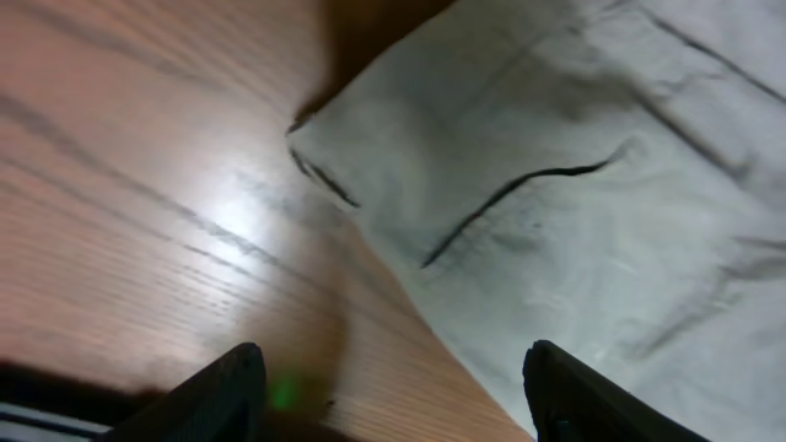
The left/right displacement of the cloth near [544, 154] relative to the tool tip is 9 centimeters right.
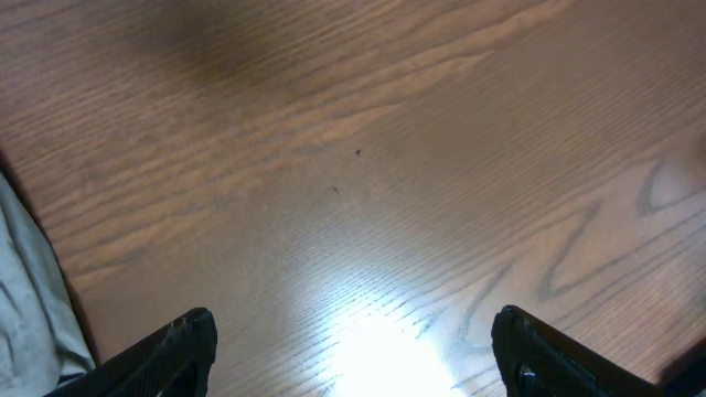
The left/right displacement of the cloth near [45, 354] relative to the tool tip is 21 centimeters left.
